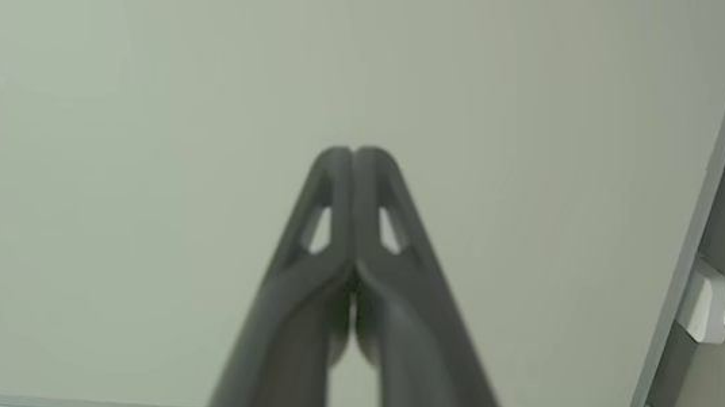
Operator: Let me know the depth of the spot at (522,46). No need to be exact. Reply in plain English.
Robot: It's roughly 73 centimetres from the lens.
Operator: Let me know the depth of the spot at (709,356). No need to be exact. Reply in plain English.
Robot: It's roughly 96 centimetres from the lens.
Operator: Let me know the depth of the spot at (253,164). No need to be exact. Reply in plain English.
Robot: It's roughly 81 centimetres from the lens.
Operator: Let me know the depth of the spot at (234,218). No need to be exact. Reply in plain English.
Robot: It's roughly 85 centimetres from the lens.
